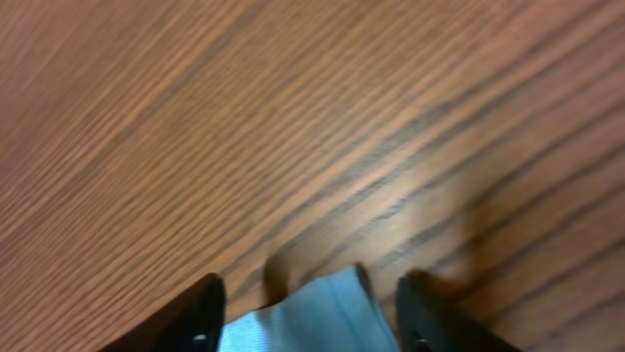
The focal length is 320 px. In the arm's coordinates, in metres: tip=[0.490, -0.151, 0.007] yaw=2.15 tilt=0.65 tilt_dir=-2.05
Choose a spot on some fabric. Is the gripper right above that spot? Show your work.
Fabric: pixel (328, 319)
Going straight down, the gripper lands at: (324, 281)
Offset right in the image ≈ 0.002 m
Offset up in the image ≈ -0.012 m
Image right, in the arm's axes = (cos(yaw), sin(yaw)) = (cos(2.15), sin(2.15)) = (-0.547, 0.837)
Image up, in the arm's axes = (-sin(yaw), cos(yaw)) = (-0.837, -0.547)
Move = offset right × image right + offset up × image up = 0.002 × (-0.547, 0.837) + (-0.012) × (-0.837, -0.547) = (0.009, 0.008) m
Goal = tip + move = (0.490, -0.151) + (0.009, 0.008) = (0.499, -0.143) m
Distance to move = √(0.009² + 0.008²) = 0.012 m
Lined up (within 0.02 m)? 0.012 < 0.02, so yes
